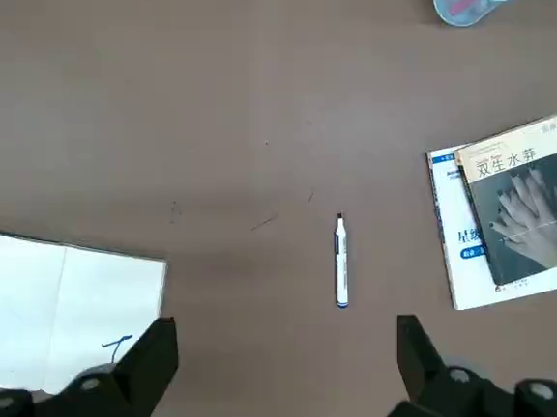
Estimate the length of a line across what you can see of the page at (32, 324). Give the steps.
Real size ≈ 21.0 cm
Opposite edges: (32, 241), (32, 389)
Apparent size = 389 − 241 = 148 px
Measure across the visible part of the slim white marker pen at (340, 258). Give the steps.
Real size ≈ 13.8 cm
Opposite edges: (340, 213), (342, 308)
Apparent size = √((342 − 340)² + (308 − 213)²) = 95 px
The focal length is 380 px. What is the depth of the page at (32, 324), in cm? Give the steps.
Depth = focal length × real size / apparent size = 380 × 21.0 / 148 = 53.9 cm
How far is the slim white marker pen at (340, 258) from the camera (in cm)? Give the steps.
Depth = focal length × real size / apparent size = 380 × 13.8 / 95 = 55.2 cm
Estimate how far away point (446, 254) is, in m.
0.547
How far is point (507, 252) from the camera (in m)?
0.535
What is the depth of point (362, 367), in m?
0.555
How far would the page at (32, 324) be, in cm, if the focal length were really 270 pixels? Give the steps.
Depth = focal length × real size / apparent size = 270 × 21.0 / 148 = 38.3 cm
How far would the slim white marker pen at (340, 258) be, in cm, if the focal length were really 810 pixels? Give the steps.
Depth = focal length × real size / apparent size = 810 × 13.8 / 95 = 117.7 cm
